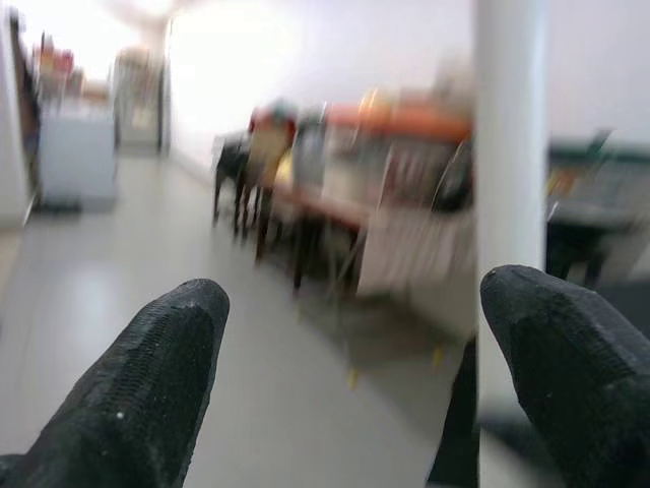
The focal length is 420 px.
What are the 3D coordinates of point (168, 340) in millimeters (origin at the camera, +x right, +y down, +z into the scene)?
(-28, 16, 72)

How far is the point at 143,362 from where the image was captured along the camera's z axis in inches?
2.60

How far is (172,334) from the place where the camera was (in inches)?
2.90

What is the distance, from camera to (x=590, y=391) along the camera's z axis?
0.209 feet

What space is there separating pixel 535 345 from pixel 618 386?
0.70 inches

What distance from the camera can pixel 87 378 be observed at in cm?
6.5

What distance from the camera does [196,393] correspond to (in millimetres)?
75

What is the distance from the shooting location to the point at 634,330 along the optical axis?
0.07 m

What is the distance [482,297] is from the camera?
0.356 feet

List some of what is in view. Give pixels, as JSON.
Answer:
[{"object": "white table leg", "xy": [510, 151]}]

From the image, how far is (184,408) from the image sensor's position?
0.07m

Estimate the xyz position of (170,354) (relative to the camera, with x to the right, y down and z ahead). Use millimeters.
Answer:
(-27, 18, 70)
